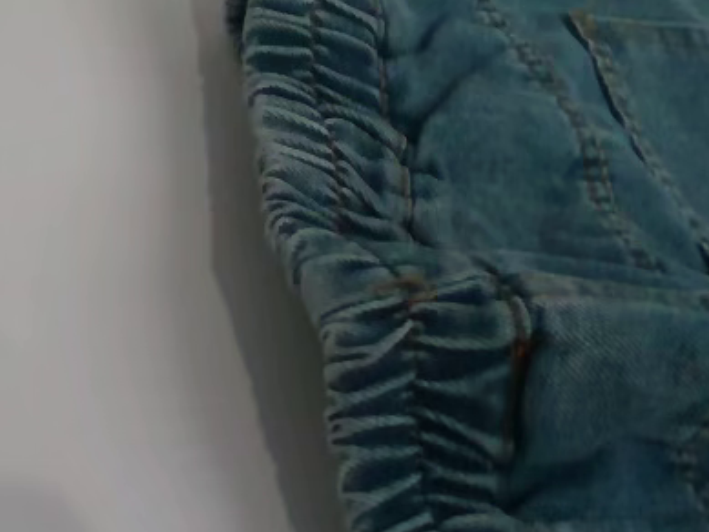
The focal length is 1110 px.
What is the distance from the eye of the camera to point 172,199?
9.88 inches

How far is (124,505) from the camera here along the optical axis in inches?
7.97

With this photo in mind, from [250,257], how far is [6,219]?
0.178 ft

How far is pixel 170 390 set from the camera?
0.721 feet

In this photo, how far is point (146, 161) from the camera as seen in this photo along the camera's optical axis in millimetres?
255

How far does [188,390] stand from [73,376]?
2.3 centimetres

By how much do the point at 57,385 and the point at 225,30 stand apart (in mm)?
120

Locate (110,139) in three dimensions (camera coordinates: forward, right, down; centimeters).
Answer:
(25.5, -5.6, -2.9)

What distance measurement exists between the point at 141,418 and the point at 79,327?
0.024 metres

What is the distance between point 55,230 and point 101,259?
1.2 cm

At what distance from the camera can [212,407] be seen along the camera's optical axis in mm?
221

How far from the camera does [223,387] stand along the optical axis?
0.226 meters

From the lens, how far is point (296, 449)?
0.227 meters

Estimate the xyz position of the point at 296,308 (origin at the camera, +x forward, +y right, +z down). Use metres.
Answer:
(0.250, -0.013, 0.010)

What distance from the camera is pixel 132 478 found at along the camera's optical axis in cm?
20.6

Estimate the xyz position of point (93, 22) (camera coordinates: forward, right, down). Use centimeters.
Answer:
(27.7, -6.5, -6.1)

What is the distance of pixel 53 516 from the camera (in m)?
0.198

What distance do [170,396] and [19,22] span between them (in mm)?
106
